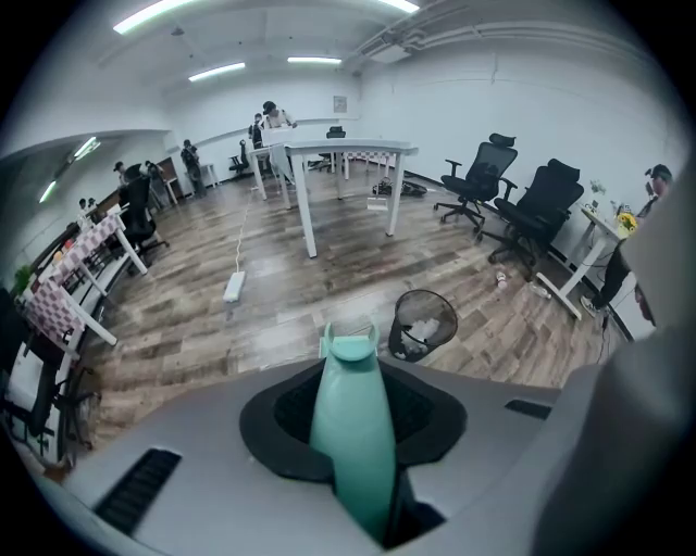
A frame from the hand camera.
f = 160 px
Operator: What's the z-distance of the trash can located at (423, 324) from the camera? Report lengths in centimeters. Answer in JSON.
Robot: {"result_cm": 68.4}
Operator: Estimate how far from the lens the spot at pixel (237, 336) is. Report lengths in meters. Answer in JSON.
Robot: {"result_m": 0.742}
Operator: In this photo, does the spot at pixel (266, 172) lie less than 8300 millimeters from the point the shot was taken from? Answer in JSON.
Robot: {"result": true}
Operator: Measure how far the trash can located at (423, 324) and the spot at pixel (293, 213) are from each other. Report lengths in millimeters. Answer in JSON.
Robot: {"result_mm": 1781}
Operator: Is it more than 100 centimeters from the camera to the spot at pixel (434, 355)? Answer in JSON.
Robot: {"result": false}
